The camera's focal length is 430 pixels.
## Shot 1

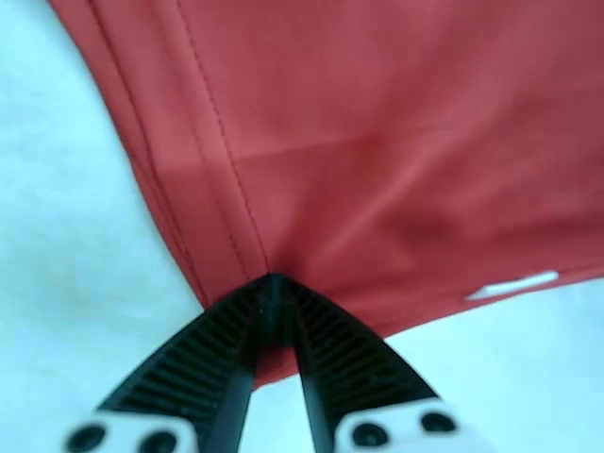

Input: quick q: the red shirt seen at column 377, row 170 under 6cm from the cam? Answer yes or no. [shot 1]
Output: No.
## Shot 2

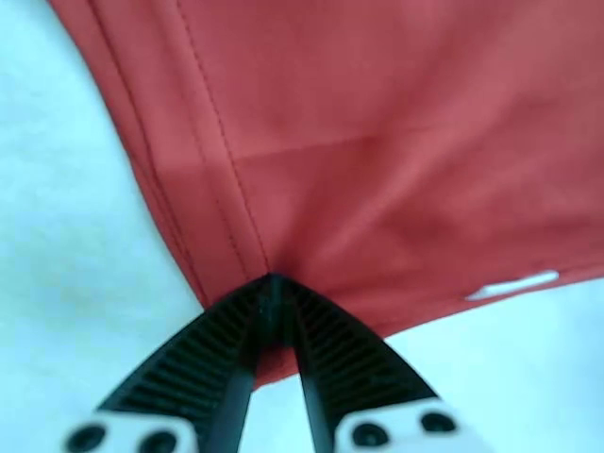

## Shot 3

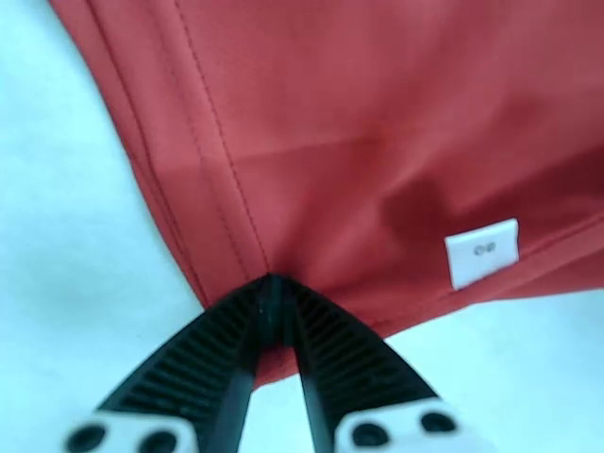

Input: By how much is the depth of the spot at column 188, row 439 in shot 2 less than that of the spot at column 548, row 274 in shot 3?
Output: 4.9cm.
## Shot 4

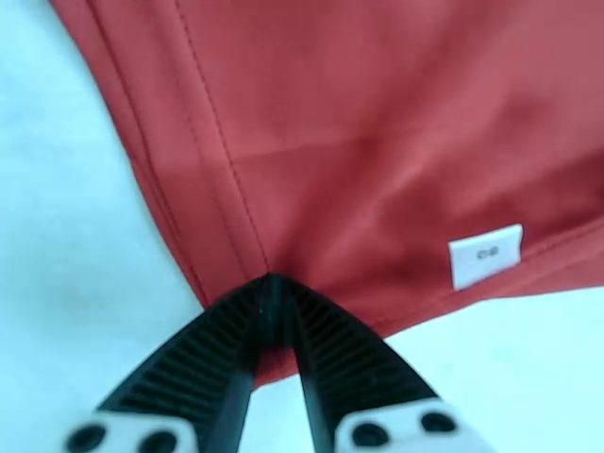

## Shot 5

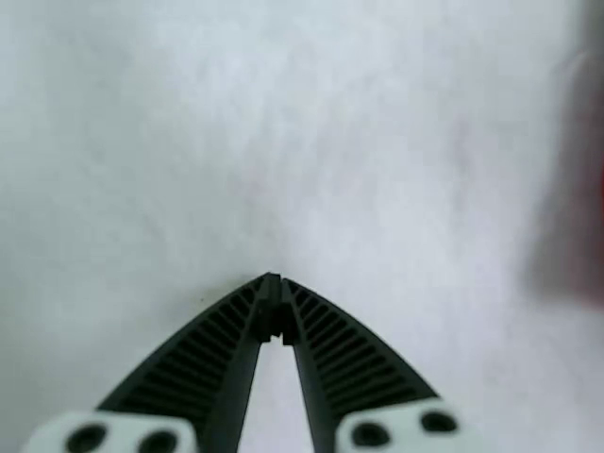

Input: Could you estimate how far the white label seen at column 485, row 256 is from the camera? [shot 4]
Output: Approx. 13.4cm.
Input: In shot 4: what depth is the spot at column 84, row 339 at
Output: Approx. 13.3cm.
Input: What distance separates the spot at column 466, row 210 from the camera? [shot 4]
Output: Approx. 13.0cm.
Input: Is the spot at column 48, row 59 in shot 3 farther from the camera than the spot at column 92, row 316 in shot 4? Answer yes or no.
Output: No.
